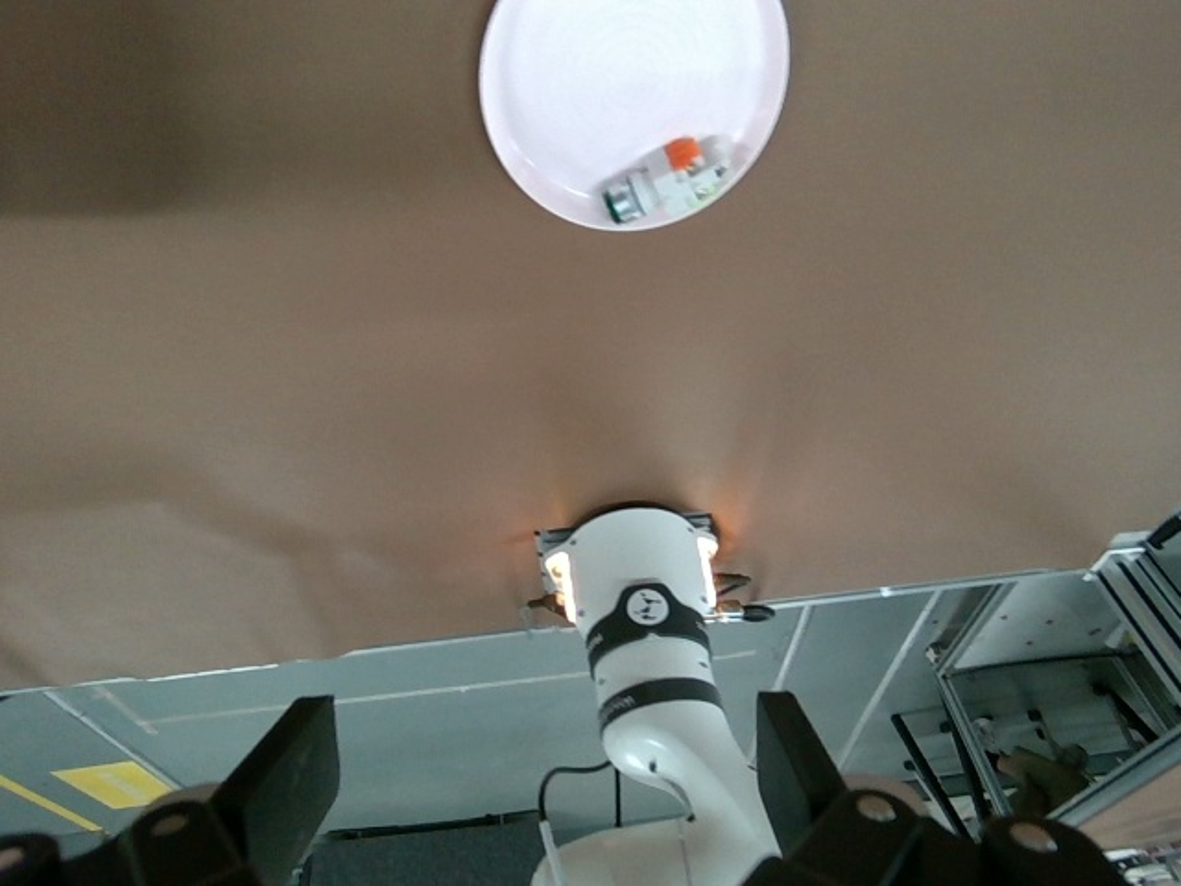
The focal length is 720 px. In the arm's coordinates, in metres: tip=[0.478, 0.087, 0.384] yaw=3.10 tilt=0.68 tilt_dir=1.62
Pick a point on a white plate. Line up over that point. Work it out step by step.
White plate: at (587, 82)
Going straight down, the gripper lands at: (520, 93)
Offset right in the picture ≈ 0.042 m
Offset up in the picture ≈ 0.005 m
Picture right, in the arm's axes = (cos(yaw), sin(yaw)) = (cos(3.10), sin(3.10)) = (-0.999, 0.042)
Picture up, in the arm's axes = (-sin(yaw), cos(yaw)) = (-0.042, -0.999)
Move = offset right * picture right + offset up * picture up = 0.042 * (-0.999, 0.042) + 0.005 * (-0.042, -0.999) = (-0.042, -0.003) m
Target = tip + move = (0.478, 0.087) + (-0.042, -0.003) = (0.436, 0.084) m
Distance to move = sqrt((-0.042)^2 + (-0.003)^2) = 0.042 m
Lined up before moving (within 0.02 m)? 0.042 >= 0.02, so no
